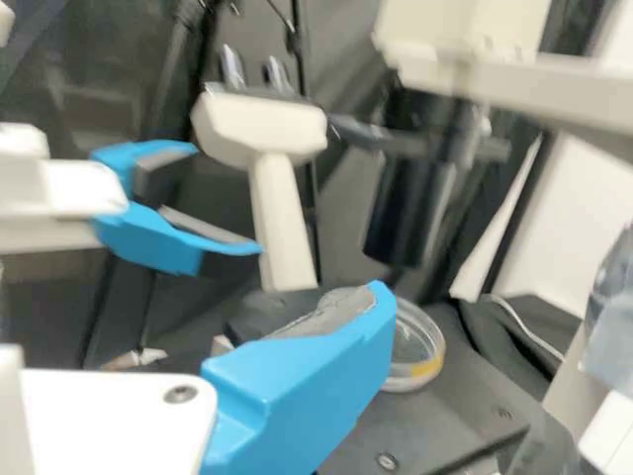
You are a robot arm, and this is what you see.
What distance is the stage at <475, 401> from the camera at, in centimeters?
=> Maybe 28.8 centimeters.
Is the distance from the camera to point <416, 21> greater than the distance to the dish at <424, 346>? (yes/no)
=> no
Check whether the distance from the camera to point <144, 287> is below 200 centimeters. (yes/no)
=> yes
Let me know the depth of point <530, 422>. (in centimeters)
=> Estimated at 27.6 centimeters.
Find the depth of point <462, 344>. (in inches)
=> It's about 13.9 inches away.
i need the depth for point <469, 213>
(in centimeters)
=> Roughly 104.6 centimeters from the viewpoint.
